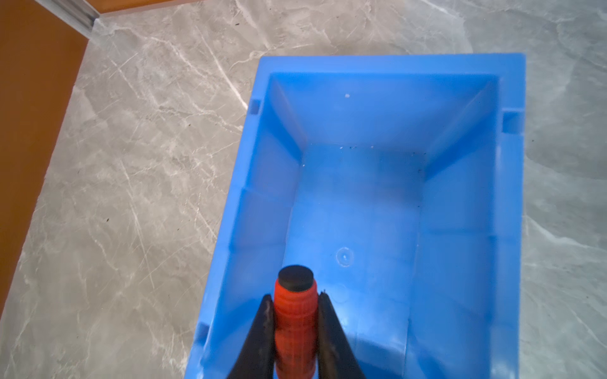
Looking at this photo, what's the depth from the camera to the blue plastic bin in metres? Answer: 0.215 m.
